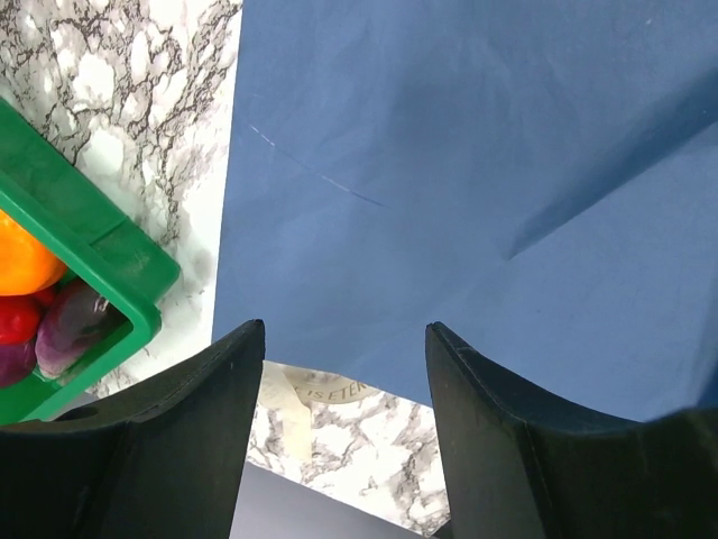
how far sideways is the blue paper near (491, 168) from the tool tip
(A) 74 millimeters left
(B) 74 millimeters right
B

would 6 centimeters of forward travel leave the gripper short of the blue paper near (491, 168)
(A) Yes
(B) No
A

